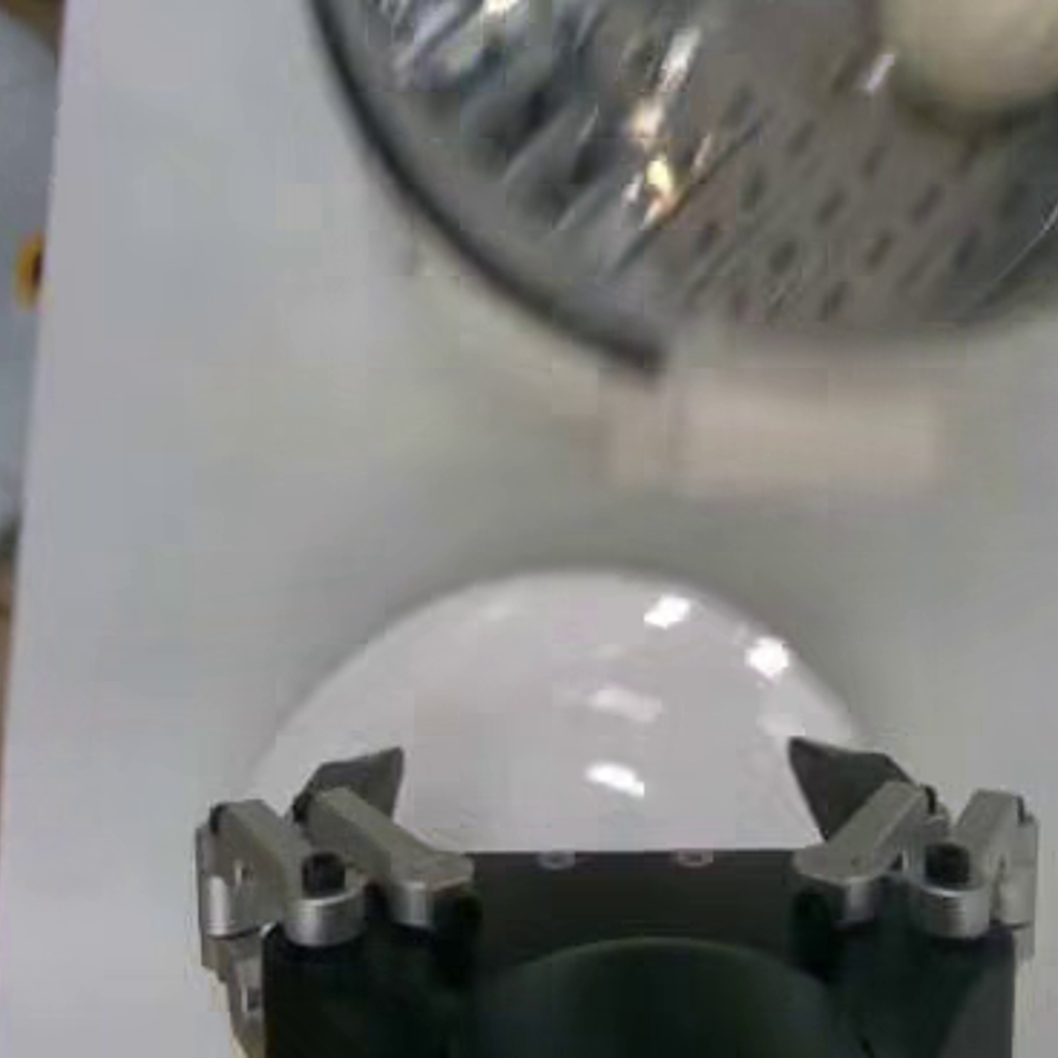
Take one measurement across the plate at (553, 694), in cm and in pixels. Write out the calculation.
Real size ~ 24.8 cm
Edge pixels: (297, 711), (843, 711)
Apparent size = 843 - 297 = 546 px
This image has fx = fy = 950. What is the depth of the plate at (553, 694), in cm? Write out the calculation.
Depth = focal length * real size / apparent size = 950 * 24.8 / 546 = 43.2 cm
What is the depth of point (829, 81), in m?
0.32
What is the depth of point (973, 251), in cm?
32.8
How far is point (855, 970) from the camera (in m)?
0.14
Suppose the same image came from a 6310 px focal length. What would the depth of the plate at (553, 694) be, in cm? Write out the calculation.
Depth = focal length * real size / apparent size = 6310 * 24.8 / 546 = 286.6 cm
